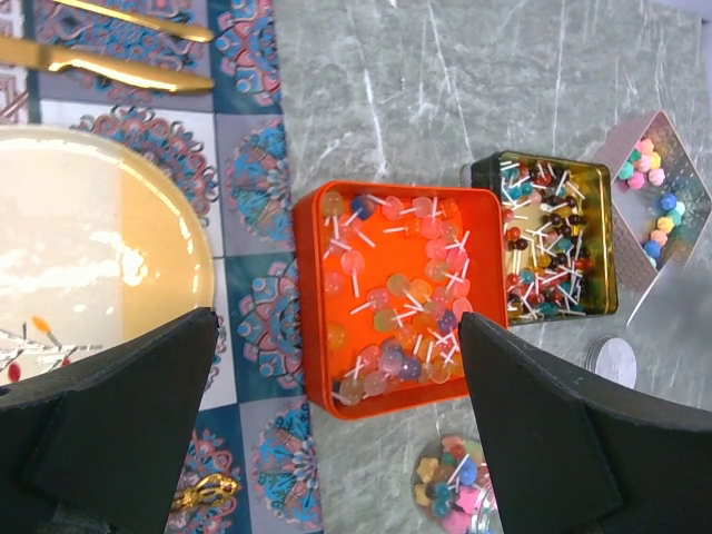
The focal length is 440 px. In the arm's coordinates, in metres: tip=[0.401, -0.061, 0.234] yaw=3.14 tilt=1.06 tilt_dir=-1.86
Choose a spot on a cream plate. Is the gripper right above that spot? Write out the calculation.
Cream plate: at (105, 253)
Where the gripper would land: (225, 319)
Error right in the picture ≈ -0.086 m
Error up in the picture ≈ 0.045 m
Picture right, in the arm's axes = (cos(yaw), sin(yaw)) = (cos(3.14), sin(3.14)) = (-1.000, 0.002)
Picture up, in the arm's axes = (-sin(yaw), cos(yaw)) = (-0.002, -1.000)
Move = error right × picture right + error up × picture up = -0.086 × (-1.000, 0.002) + 0.045 × (-0.002, -1.000) = (0.086, -0.045) m
New position = tip + move = (0.401, -0.061) + (0.086, -0.045) = (0.487, -0.106) m
Length of the move = √(0.086² + (-0.045)²) = 0.097 m
Lined up (within 0.02 m)? 0.097 ≥ 0.02, so no
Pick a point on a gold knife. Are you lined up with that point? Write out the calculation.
Gold knife: at (30, 55)
Where the gripper would land: (225, 319)
Error right in the picture ≈ -0.138 m
Error up in the picture ≈ 0.176 m
Picture right, in the arm's axes = (cos(yaw), sin(yaw)) = (cos(3.14), sin(3.14)) = (-1.000, 0.002)
Picture up, in the arm's axes = (-sin(yaw), cos(yaw)) = (-0.002, -1.000)
Move = error right × picture right + error up × picture up = -0.138 × (-1.000, 0.002) + 0.176 × (-0.002, -1.000) = (0.138, -0.176) m
New position = tip + move = (0.401, -0.061) + (0.138, -0.176) = (0.539, -0.237) m
Length of the move = √(0.138² + (-0.176)²) = 0.224 m
Lined up (within 0.02 m)? 0.224 ≥ 0.02, so no
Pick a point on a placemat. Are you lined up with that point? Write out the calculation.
Placemat: at (218, 144)
Where the gripper would land: (225, 319)
Error right in the picture ≈ -0.012 m
Error up in the picture ≈ 0.139 m
Picture right, in the arm's axes = (cos(yaw), sin(yaw)) = (cos(3.14), sin(3.14)) = (-1.000, 0.002)
Picture up, in the arm's axes = (-sin(yaw), cos(yaw)) = (-0.002, -1.000)
Move = error right × picture right + error up × picture up = -0.012 × (-1.000, 0.002) + 0.139 × (-0.002, -1.000) = (0.012, -0.139) m
New position = tip + move = (0.401, -0.061) + (0.012, -0.139) = (0.413, -0.200) m
Length of the move = √(0.012² + (-0.139)²) = 0.140 m
Lined up (within 0.02 m)? 0.140 ≥ 0.02, so no
